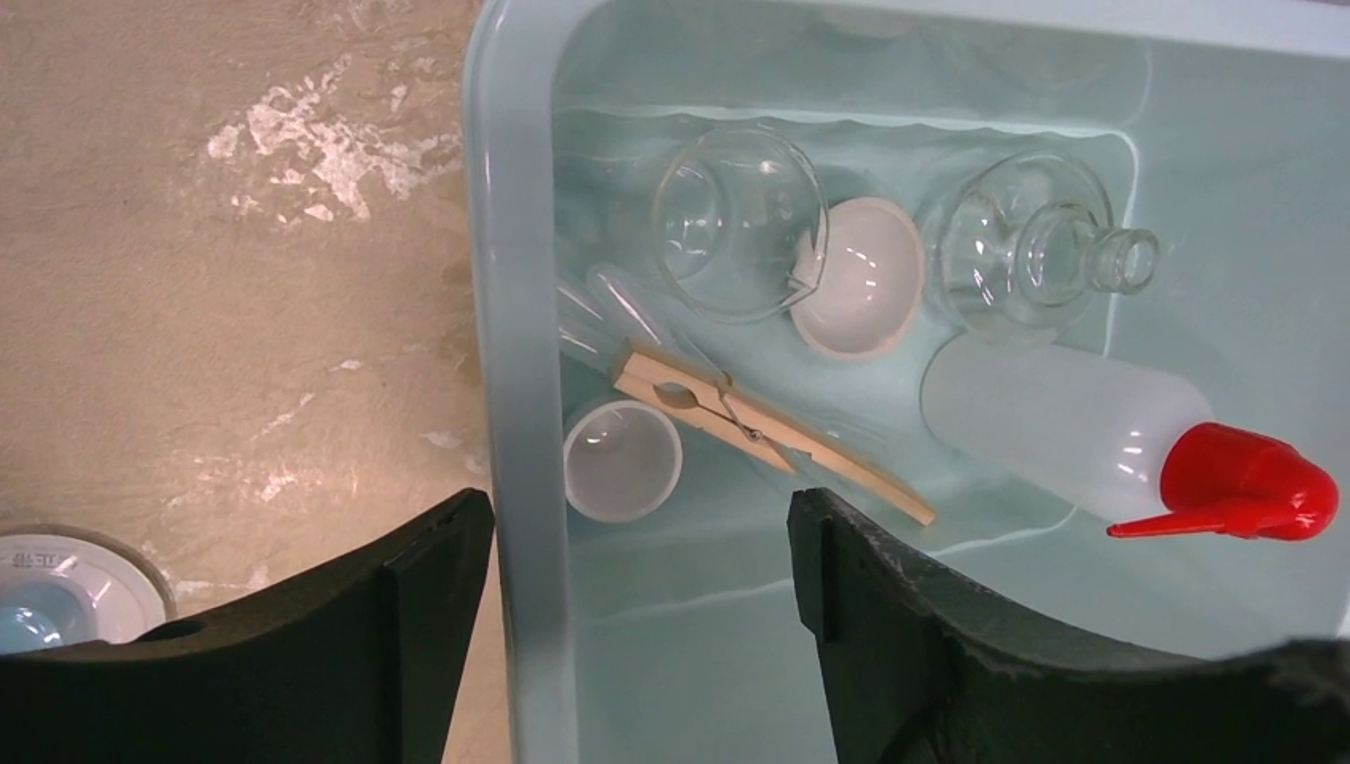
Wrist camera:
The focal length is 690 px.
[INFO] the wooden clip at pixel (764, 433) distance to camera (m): 0.261
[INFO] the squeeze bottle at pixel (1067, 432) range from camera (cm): 25.1
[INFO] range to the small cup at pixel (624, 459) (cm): 26.3
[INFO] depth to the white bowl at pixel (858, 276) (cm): 28.3
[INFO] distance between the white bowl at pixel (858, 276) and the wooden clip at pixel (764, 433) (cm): 7.9
